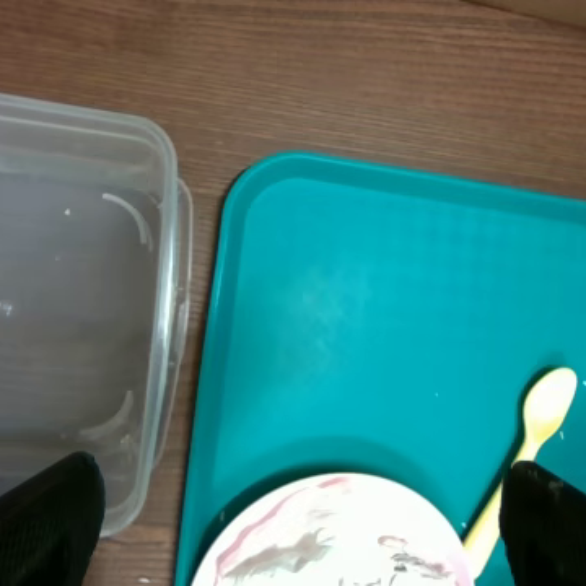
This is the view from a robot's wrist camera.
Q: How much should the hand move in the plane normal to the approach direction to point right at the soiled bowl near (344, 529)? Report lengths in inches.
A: 1 in to the right, then 8 in down
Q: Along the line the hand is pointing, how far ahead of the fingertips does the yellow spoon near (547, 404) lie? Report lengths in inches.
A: 9 in
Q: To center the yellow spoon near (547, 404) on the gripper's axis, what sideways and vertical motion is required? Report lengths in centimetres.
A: 17 cm to the right, then 16 cm down
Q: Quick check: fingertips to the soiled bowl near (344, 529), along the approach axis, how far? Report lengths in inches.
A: 6 in
